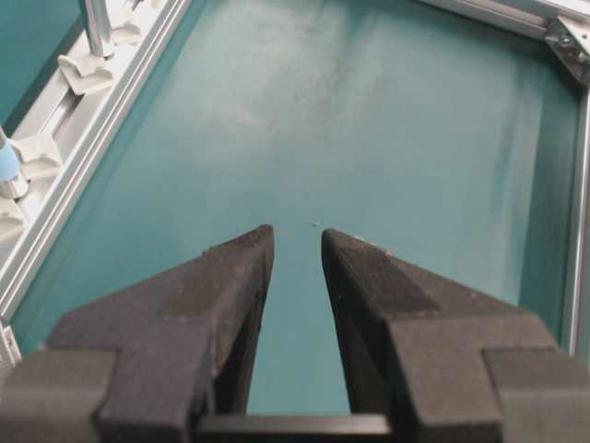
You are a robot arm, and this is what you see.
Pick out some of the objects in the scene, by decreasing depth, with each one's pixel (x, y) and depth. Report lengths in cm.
metal corner bracket: [563, 25], 34.6 cm
white plastic clip: [126, 29], 28.5 cm
metal rod: [577, 267], 28.5 cm
white plastic clip: [88, 74], 27.0 cm
metal rod: [95, 14], 25.7 cm
white plastic clip: [41, 156], 24.8 cm

